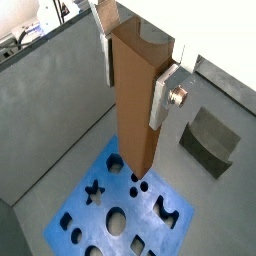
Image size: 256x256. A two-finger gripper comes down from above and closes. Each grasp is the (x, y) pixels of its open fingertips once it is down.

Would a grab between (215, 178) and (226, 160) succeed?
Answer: No

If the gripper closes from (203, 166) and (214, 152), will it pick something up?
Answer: Yes

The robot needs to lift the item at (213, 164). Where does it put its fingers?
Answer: [[199, 165], [209, 148]]

